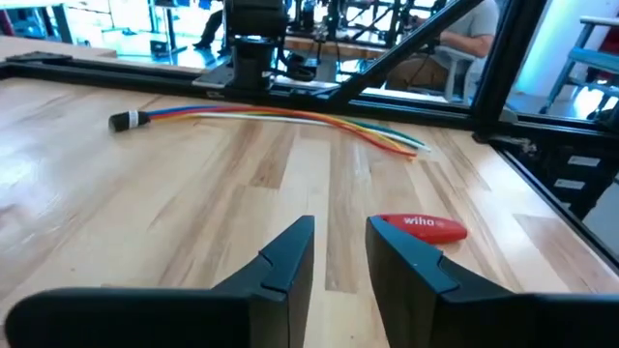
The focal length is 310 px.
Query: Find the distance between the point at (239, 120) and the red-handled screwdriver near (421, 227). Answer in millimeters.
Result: ~287 mm.
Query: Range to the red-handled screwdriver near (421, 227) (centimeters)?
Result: ~24.4 cm.
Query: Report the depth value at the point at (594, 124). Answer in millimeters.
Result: ~500 mm.
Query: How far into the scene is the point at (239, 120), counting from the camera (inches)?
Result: ~16.9 in.
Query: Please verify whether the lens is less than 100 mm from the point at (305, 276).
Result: Yes.
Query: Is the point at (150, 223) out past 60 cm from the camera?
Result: No.
